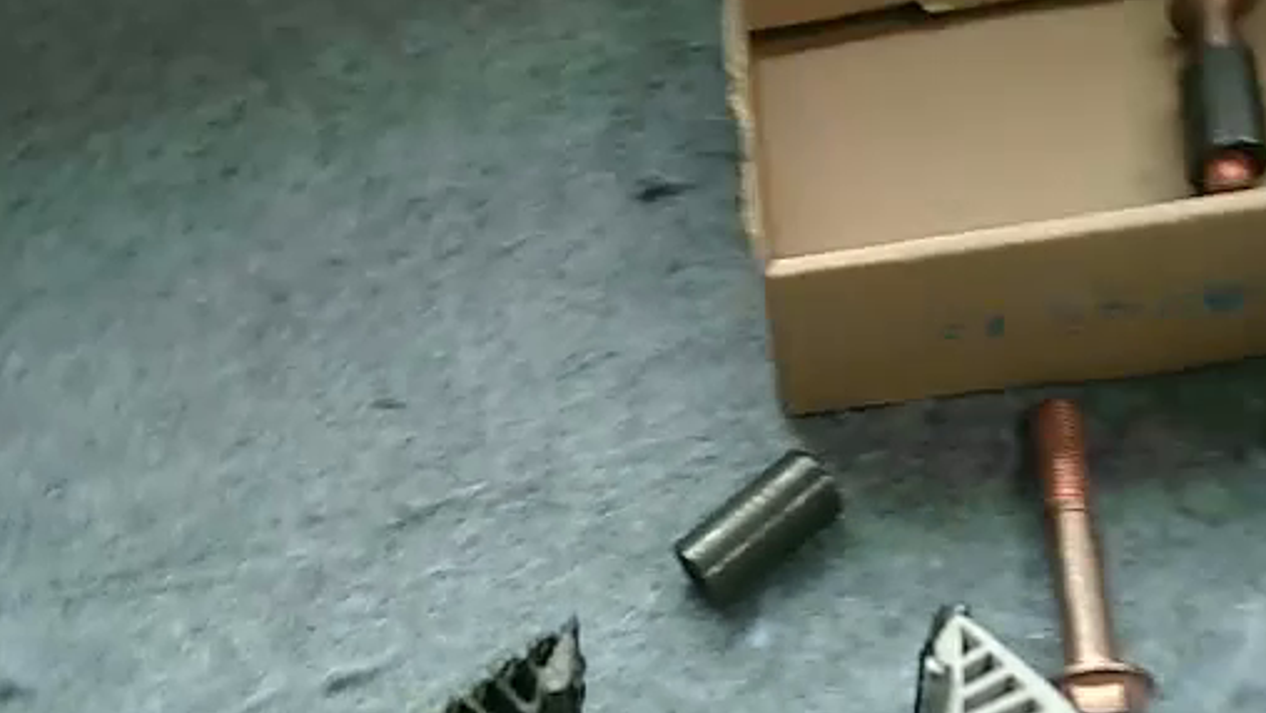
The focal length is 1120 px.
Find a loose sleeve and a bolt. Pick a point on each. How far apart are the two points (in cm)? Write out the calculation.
Loose sleeve: at (758, 524), depth ≈ 23.4 cm
Bolt: at (1077, 569), depth ≈ 22.2 cm
Difference across the image ≈ 6.2 cm
Depth difference = 23.4 - 22.2 = 1.2 cm
Distance = √(difference across the image² + depth difference²) = √(6.2² + 1.2²) = 6.3 cm
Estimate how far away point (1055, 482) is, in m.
0.234
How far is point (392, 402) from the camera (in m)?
0.289
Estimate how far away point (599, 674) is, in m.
0.240
